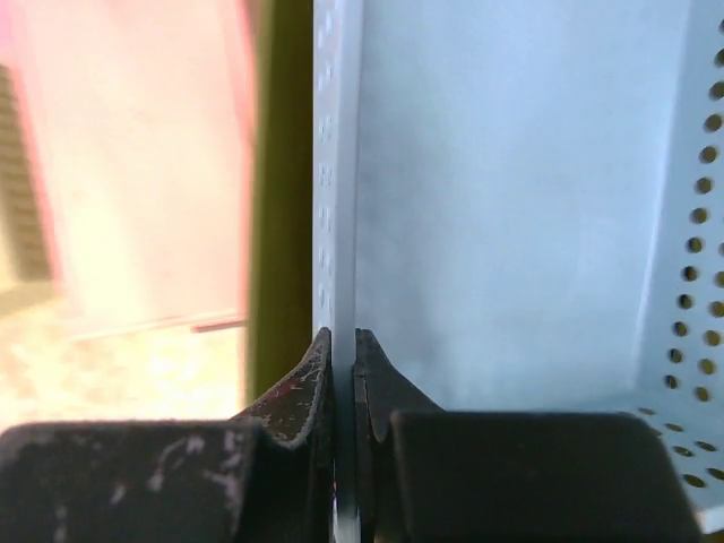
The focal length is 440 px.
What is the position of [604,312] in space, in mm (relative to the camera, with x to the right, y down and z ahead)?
(124, 19, 224)

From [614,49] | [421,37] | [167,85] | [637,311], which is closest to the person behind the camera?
[421,37]

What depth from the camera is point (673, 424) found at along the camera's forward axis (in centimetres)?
21.4

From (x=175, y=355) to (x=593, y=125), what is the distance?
0.373m

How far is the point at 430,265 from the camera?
0.194 metres

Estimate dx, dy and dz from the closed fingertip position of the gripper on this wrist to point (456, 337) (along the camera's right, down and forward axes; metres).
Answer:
(0.047, 0.008, 0.055)

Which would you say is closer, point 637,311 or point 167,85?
point 637,311

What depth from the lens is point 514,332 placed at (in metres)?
0.212

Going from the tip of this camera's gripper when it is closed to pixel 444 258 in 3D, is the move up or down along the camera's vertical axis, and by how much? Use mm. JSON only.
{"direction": "up", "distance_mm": 27}

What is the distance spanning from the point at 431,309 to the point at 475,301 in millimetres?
22

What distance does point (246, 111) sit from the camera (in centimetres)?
27.6

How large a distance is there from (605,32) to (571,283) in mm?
115

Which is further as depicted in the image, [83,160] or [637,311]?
[83,160]

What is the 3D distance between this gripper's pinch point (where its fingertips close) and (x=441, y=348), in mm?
68

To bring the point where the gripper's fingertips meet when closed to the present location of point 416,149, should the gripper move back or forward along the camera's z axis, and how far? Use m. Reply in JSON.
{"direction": "forward", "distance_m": 0.034}

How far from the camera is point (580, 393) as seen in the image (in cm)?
22.9

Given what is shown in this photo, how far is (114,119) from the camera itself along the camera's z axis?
30.4 centimetres

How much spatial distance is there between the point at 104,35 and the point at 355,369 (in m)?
0.323

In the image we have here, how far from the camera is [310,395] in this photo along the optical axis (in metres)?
0.088

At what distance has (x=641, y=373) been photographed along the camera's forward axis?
0.767 ft

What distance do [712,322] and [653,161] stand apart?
82 millimetres

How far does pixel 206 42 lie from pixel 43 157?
0.511ft

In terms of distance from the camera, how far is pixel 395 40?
0.174 metres

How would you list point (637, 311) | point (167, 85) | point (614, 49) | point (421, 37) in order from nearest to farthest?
1. point (421, 37)
2. point (614, 49)
3. point (637, 311)
4. point (167, 85)

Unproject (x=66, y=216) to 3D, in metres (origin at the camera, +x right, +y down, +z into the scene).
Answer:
(-0.217, -0.043, 0.322)

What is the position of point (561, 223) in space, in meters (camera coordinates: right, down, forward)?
(0.094, -0.024, 0.208)

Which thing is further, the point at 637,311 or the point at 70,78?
the point at 70,78
